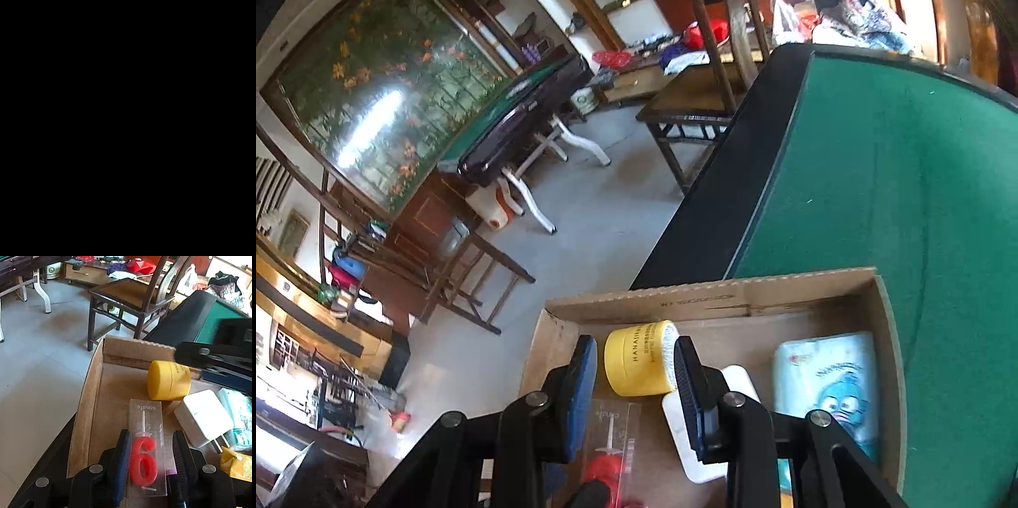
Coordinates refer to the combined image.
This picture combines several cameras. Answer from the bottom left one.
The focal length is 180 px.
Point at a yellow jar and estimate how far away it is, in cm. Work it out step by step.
Pixel: (170, 383)
Edge pixels: (146, 379), (191, 383)
Apparent span = sqrt((191 - 146)^2 + (383 - 379)^2) = 45 px
True span: about 4.2 cm
Distance from the camera = focal length * true span / apparent span = 180 * 4.2 / 45 = 16.8 cm
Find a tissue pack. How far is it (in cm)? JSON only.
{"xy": [244, 421], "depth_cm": 18.0}
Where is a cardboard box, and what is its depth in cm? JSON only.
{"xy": [83, 424], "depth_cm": 12.5}
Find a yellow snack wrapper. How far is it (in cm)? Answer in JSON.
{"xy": [241, 465], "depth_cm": 13.9}
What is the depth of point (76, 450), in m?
0.11
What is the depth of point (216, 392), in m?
0.22
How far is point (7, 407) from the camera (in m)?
0.86
